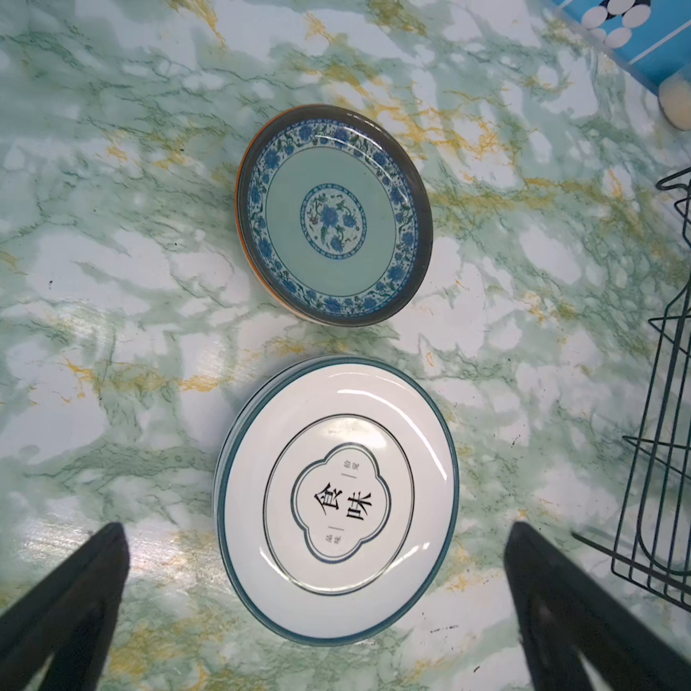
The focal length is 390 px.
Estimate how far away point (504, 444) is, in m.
0.362
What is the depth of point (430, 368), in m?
0.342
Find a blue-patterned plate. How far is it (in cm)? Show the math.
Pixel: (334, 214)
Edges: (326, 105), (341, 325)
Size in the image = sqrt((341 - 326)^2 + (325 - 105)^2) = 221 px
Real size: about 15.1 cm
Depth = focal length * real size / size in the image = 390 * 15.1 / 221 = 26.6 cm
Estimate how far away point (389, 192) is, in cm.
30.7
